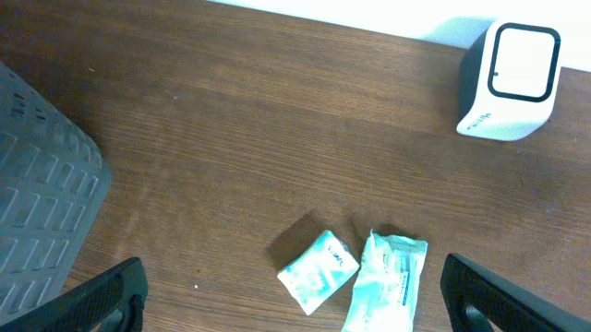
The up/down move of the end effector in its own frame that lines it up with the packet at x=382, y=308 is 189 mm down.
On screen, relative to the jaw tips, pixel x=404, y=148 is higher.
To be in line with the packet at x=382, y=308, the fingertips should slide 88 mm to the right.
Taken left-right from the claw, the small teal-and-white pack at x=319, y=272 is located 24 mm to the right.
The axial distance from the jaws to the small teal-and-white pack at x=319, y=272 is 165 mm.
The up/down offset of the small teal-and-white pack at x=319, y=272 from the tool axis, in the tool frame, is 168 mm down.
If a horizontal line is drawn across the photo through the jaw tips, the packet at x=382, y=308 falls below it.
